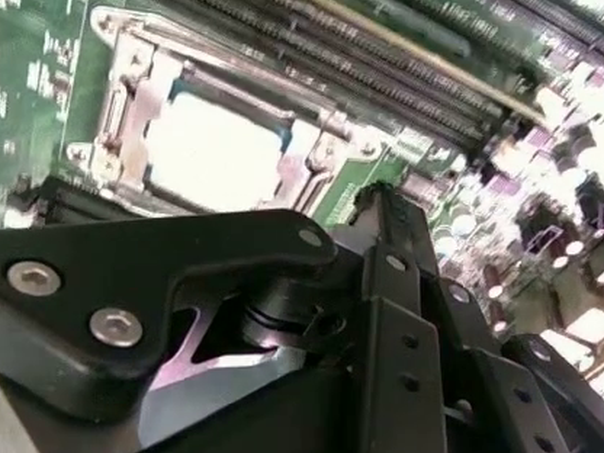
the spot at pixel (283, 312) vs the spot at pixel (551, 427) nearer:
The spot at pixel (551, 427).
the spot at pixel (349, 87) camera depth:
19.2 centimetres.
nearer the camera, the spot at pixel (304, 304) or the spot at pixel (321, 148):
The spot at pixel (304, 304).
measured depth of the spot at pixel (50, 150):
23.0 centimetres.
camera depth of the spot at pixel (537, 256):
22.7 centimetres.
